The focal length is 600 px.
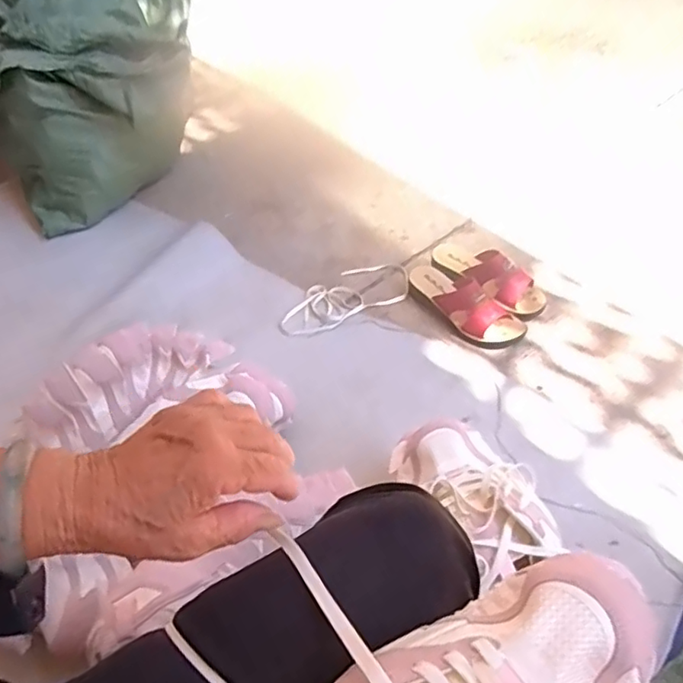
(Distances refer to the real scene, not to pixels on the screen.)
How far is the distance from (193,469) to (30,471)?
2.94 inches

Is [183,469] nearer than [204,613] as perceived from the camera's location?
Yes

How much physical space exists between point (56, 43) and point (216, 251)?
1.516 ft

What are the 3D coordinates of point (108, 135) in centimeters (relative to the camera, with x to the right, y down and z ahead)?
(-43.8, -38.8, 112.2)

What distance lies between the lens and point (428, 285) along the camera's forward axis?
106.5cm

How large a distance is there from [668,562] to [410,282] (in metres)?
0.59

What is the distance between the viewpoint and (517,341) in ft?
3.26

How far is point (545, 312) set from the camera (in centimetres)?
105.4

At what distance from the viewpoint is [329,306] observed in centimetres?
106.9

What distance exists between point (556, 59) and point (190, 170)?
1130mm

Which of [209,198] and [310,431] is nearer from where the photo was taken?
[310,431]

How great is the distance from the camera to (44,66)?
42.15 inches

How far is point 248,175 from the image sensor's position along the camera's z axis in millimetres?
1333

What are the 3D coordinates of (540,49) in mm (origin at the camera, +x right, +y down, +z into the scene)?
(588, -863, 1763)

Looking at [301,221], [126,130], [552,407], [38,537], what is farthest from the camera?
[301,221]

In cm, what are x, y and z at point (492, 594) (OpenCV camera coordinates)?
(8.8, 14.8, 34.7)

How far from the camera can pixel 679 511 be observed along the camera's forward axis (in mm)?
800

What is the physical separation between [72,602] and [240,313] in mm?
542

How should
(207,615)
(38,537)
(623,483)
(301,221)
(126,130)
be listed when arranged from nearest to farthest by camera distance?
1. (38,537)
2. (207,615)
3. (623,483)
4. (126,130)
5. (301,221)

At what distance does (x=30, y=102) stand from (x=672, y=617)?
1.28 metres

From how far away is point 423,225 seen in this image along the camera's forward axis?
48.35 inches

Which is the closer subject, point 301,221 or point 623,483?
point 623,483

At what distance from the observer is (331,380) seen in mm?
979
